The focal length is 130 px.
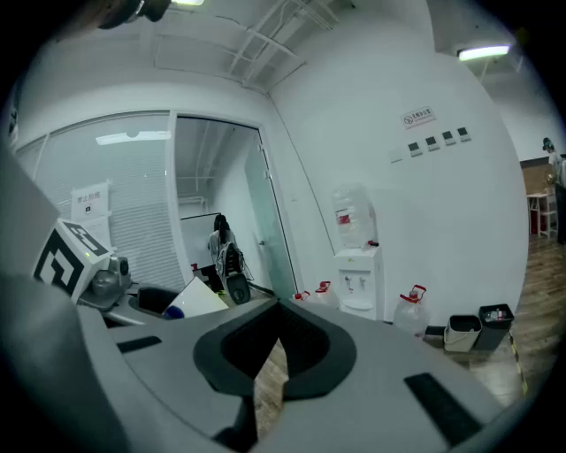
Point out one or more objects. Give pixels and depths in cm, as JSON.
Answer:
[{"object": "dispenser", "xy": [359, 278], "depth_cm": 89.7}]

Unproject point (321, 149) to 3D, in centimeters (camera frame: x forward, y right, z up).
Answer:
(117.0, 37.6, 78.8)

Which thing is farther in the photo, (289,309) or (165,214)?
(165,214)

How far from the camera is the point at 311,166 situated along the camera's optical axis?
1304mm

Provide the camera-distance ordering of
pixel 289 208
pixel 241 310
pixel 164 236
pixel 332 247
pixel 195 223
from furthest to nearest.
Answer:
pixel 195 223 → pixel 289 208 → pixel 332 247 → pixel 164 236 → pixel 241 310

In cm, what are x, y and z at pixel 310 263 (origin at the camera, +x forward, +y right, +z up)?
(154.2, 32.9, -40.3)

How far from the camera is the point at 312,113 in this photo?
1.122 metres

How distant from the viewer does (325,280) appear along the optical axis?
143.1 centimetres

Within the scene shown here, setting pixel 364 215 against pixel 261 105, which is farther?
pixel 261 105

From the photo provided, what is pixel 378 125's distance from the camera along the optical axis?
0.752 metres

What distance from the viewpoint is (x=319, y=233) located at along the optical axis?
138.3cm

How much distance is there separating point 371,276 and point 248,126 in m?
1.928

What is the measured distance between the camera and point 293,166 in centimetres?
146.2

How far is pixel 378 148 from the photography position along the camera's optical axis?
0.812m

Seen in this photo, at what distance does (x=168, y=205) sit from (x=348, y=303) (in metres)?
1.673

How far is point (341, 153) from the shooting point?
3.415 feet

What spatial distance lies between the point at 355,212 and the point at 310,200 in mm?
594

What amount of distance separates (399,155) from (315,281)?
1.508 m
